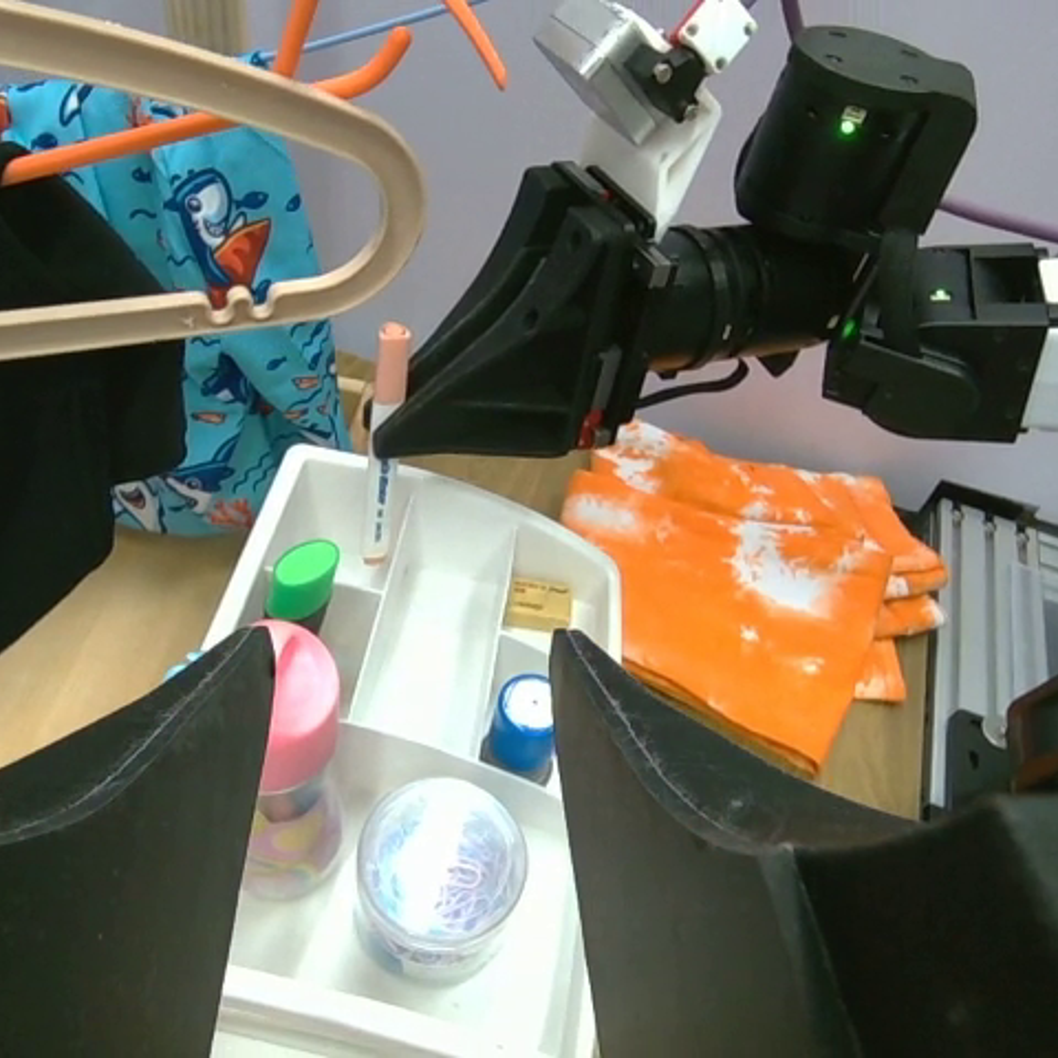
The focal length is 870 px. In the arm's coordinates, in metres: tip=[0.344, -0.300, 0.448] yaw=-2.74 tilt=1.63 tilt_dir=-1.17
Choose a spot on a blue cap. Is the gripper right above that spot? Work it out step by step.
Blue cap: pixel (521, 732)
Spot straight below the gripper: (374, 1005)
Error right in the image ≈ 0.048 m
Error up in the image ≈ 0.081 m
Image right, in the arm's axes = (cos(yaw), sin(yaw)) = (cos(-2.74), sin(-2.74)) = (-0.920, -0.391)
Image up, in the arm's axes = (-sin(yaw), cos(yaw)) = (0.391, -0.920)
Move = error right × image right + error up × image up = 0.048 × (-0.920, -0.391) + 0.081 × (0.391, -0.920) = (-0.012, -0.093) m
Goal = tip + move = (0.344, -0.300) + (-0.012, -0.093) = (0.332, -0.393) m
Length of the move = √((-0.012)² + (-0.093)²) = 0.094 m
Lined up (within 0.02 m)? 0.094 ≥ 0.02, so no
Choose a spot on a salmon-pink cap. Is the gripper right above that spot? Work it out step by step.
Salmon-pink cap: pixel (300, 748)
Spot straight below the gripper: (374, 1005)
Error right in the image ≈ -0.027 m
Error up in the image ≈ 0.037 m
Image right, in the arm's axes = (cos(yaw), sin(yaw)) = (cos(-2.74), sin(-2.74)) = (-0.920, -0.391)
Image up, in the arm's axes = (-sin(yaw), cos(yaw)) = (0.391, -0.920)
Move = error right × image right + error up × image up = -0.027 × (-0.920, -0.391) + 0.037 × (0.391, -0.920) = (0.039, -0.023) m
Goal = tip + move = (0.344, -0.300) + (0.039, -0.023) = (0.383, -0.323) m
Length of the move = √(0.039² + (-0.023)²) = 0.045 m
Lined up (within 0.02 m)? 0.045 ≥ 0.02, so no
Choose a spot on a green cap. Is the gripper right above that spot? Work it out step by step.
Green cap: pixel (305, 571)
Spot straight below the gripper: (374, 1005)
Error right in the image ≈ -0.034 m
Error up in the image ≈ 0.114 m
Image right, in the arm's axes = (cos(yaw), sin(yaw)) = (cos(-2.74), sin(-2.74)) = (-0.920, -0.391)
Image up, in the arm's axes = (-sin(yaw), cos(yaw)) = (0.391, -0.920)
Move = error right × image right + error up × image up = -0.034 × (-0.920, -0.391) + 0.114 × (0.391, -0.920) = (0.076, -0.092) m
Goal = tip + move = (0.344, -0.300) + (0.076, -0.092) = (0.420, -0.392) m
Length of the move = √(0.076² + (-0.092)²) = 0.119 m
Lined up (within 0.02 m)? 0.119 ≥ 0.02, so no
